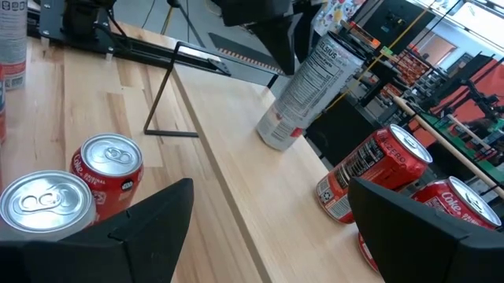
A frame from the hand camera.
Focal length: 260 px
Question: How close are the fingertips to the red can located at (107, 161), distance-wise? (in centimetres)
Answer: 19 centimetres

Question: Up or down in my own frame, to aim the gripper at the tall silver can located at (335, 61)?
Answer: Up

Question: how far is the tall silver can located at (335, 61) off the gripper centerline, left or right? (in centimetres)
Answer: 8 centimetres right

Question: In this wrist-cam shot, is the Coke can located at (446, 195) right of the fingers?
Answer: Yes

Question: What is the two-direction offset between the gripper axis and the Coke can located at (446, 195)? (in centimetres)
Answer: 17 centimetres right / 7 centimetres down

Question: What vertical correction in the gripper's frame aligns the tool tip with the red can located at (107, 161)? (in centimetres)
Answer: 5 centimetres down

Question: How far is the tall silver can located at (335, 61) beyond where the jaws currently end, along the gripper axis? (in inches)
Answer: 7 inches

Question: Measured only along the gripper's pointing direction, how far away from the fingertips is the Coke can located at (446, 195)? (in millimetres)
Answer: 109 millimetres

